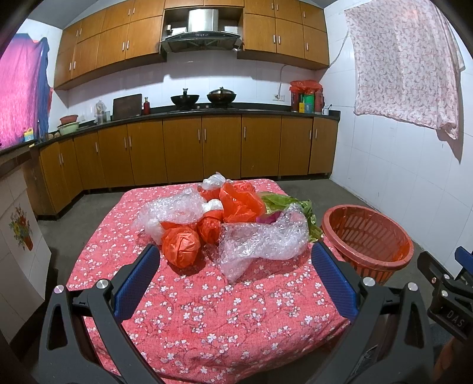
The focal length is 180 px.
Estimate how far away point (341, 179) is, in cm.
185.8
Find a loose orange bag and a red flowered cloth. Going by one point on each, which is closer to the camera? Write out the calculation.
Loose orange bag: at (241, 203), depth ≈ 28.8 cm
Red flowered cloth: at (206, 310), depth ≈ 21.2 cm
Compare the depths: 21.2 < 28.8
Closer to the camera: red flowered cloth
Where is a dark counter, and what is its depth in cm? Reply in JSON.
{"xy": [206, 109], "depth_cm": 161.1}
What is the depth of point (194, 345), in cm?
15.7
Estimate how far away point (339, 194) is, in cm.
168.4
